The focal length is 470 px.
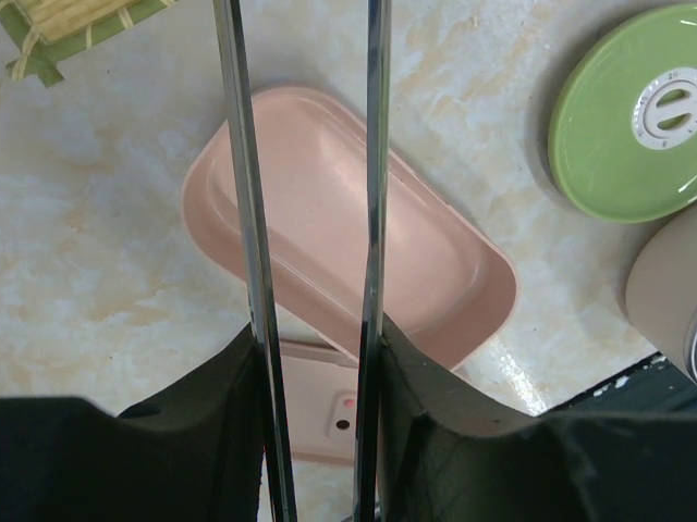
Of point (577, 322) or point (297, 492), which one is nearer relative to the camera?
point (577, 322)

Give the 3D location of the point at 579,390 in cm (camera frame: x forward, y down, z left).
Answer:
(36.7, 9.9, -17.6)

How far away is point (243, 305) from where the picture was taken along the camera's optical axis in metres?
0.297

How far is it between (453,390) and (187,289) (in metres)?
0.233

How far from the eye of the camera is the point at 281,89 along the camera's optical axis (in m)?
0.241

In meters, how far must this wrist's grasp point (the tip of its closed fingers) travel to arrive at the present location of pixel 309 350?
0.165

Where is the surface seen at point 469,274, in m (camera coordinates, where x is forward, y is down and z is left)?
(0.300, 0.009, -0.076)

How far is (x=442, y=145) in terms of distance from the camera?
0.880 feet

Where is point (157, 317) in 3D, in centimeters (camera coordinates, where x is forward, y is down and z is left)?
(29.3, 3.6, 12.2)

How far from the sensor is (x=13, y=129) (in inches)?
9.21

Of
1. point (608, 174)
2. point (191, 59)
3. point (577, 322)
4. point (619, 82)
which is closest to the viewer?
point (191, 59)

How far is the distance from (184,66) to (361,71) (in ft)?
0.296

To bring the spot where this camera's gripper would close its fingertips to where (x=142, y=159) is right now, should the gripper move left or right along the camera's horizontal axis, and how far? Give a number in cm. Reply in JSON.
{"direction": "left", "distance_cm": 10.4}

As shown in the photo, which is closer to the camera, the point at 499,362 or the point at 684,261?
the point at 684,261

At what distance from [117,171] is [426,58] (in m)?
0.177

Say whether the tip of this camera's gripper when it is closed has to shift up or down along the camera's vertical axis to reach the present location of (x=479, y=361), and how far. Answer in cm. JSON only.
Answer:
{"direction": "down", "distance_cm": 5.3}

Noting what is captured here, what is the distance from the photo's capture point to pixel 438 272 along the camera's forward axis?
0.986ft

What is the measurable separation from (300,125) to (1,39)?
15.0 cm

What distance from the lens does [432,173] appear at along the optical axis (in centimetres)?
27.5

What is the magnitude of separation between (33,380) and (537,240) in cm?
34.4

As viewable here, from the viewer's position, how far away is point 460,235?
0.951 feet

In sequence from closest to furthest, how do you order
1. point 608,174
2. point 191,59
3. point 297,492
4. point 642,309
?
point 191,59 < point 608,174 < point 642,309 < point 297,492

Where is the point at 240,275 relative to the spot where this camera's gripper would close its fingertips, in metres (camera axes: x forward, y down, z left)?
(0.101, -0.011, 0.050)

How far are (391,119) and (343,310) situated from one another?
11.9 cm

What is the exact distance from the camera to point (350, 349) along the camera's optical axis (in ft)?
0.897

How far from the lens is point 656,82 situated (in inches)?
10.12

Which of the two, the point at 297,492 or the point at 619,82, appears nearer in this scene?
the point at 619,82
